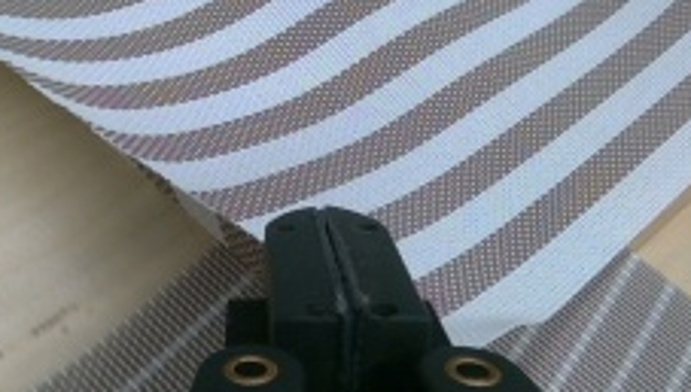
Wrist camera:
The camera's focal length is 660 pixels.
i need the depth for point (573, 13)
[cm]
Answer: I'd say 26.3 centimetres.
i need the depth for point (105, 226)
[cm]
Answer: I'd say 17.0 centimetres.
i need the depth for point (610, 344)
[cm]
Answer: I'd say 19.4 centimetres.
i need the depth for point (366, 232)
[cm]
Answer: I'd say 11.8 centimetres.
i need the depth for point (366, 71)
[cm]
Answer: I'd say 22.0 centimetres.
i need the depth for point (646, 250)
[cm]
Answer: I'd say 21.6 centimetres.
